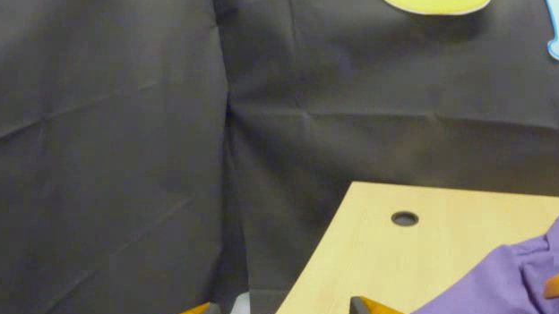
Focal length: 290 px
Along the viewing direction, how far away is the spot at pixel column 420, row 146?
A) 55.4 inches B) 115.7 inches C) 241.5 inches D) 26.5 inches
D)

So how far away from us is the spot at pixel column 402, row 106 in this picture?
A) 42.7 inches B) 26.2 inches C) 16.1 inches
B)

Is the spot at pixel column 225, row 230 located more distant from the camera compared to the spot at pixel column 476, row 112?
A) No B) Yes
B)

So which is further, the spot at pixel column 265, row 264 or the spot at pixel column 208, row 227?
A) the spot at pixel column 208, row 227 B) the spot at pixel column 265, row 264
B)

